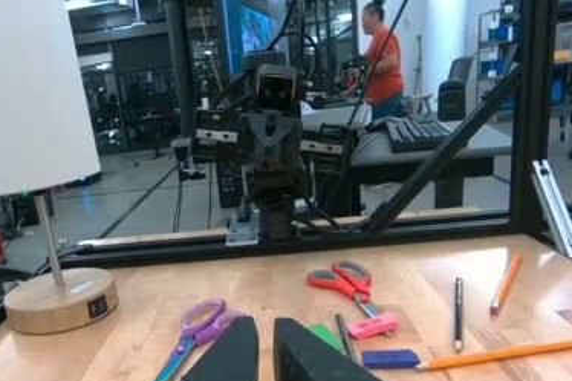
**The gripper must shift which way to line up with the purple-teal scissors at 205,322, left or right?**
Left, I think.

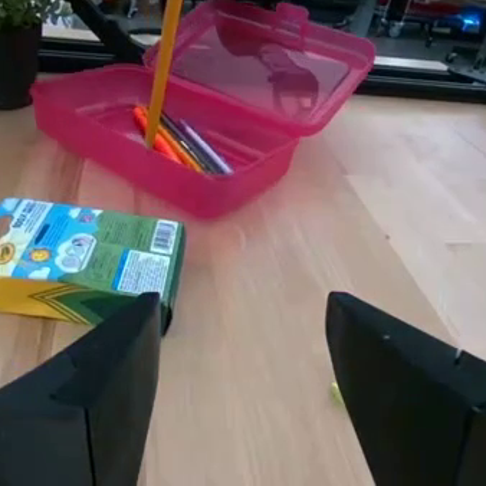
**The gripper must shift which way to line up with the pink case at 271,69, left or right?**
Right, I think.

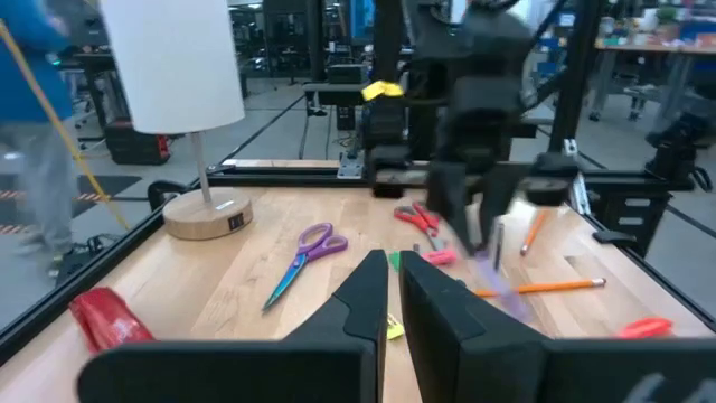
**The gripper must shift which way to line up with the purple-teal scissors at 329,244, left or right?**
Left, I think.

